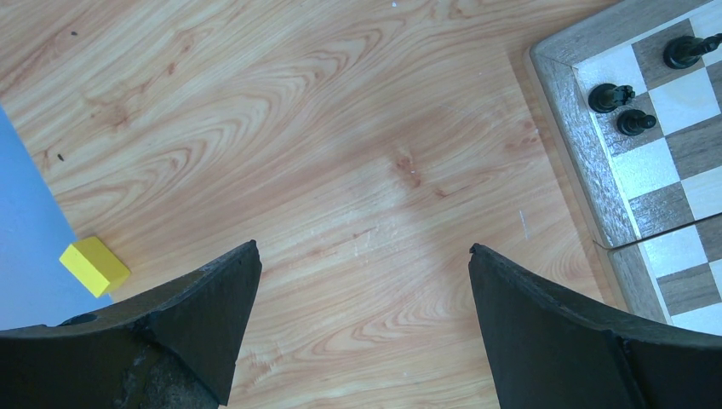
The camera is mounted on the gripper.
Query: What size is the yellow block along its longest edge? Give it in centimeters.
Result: 5.4
